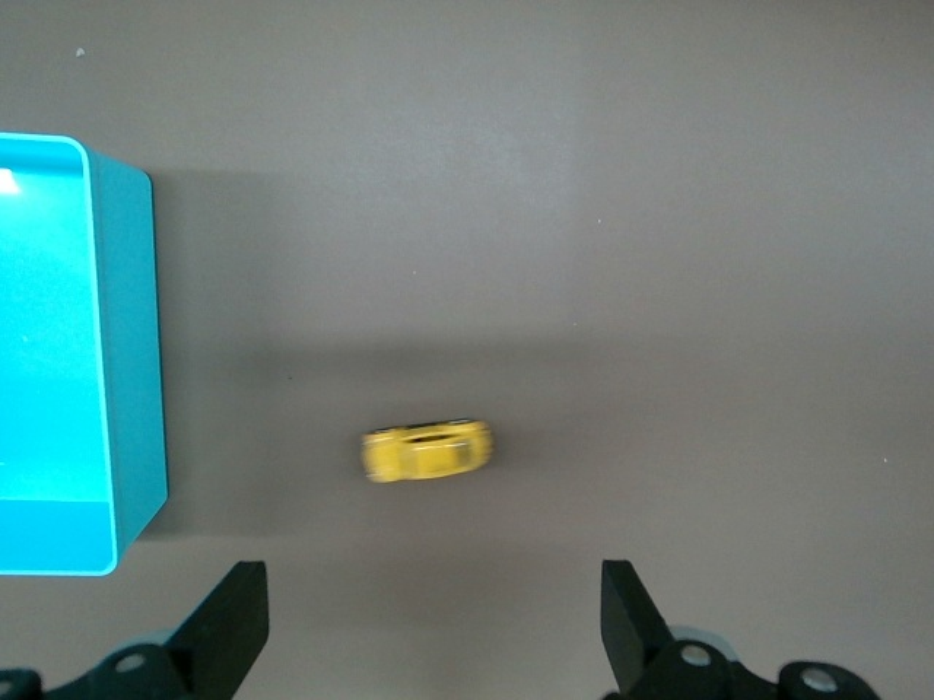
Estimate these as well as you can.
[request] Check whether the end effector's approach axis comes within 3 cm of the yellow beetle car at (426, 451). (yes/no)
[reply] no
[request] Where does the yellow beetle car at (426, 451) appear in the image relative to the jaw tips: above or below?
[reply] above
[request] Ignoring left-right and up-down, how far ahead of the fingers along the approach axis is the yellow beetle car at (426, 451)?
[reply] 12.2 in
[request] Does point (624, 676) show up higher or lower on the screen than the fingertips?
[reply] lower
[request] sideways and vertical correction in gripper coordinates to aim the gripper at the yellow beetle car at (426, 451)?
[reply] left by 1.1 in, down by 1.8 in
